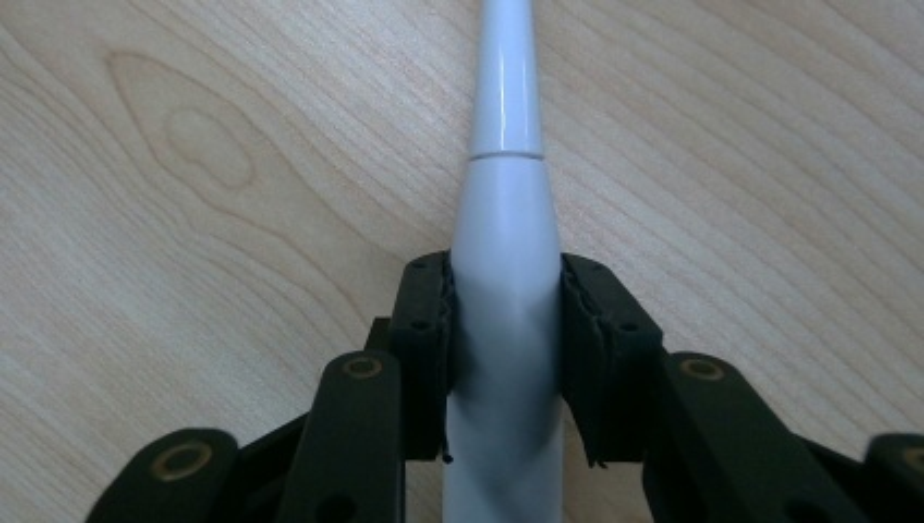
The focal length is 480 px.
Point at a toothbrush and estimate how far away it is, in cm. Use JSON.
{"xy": [502, 484], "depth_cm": 8.0}
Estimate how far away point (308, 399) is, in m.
0.113
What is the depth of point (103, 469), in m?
0.114
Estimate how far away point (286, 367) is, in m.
0.113
